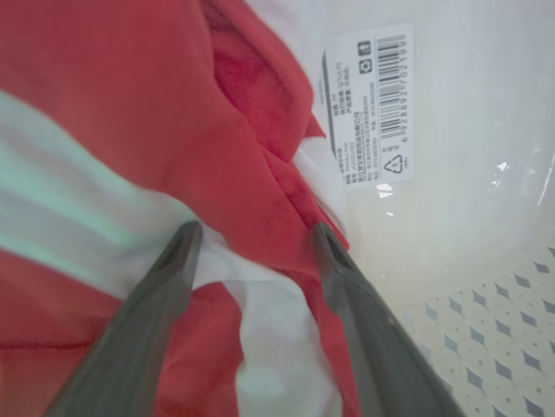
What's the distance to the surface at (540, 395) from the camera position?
Maybe 9.5 cm.
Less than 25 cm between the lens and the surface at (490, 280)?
Yes
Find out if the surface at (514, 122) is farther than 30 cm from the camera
No
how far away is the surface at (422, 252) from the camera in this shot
Roughly 15.3 cm from the viewpoint.
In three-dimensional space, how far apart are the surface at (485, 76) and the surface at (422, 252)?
It comes to 8.9 cm.
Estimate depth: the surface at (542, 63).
About 13.2 cm from the camera.
